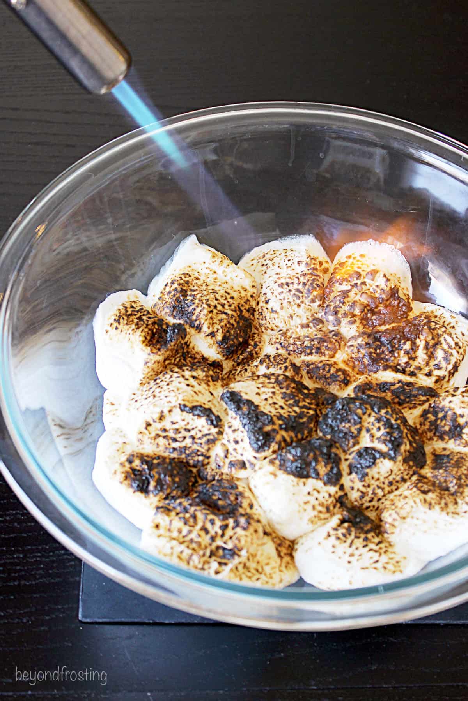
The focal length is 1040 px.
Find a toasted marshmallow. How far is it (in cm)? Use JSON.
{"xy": [222, 536], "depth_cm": 33.0}
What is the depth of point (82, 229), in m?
0.41
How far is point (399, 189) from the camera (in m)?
0.42
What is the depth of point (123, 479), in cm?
34.5
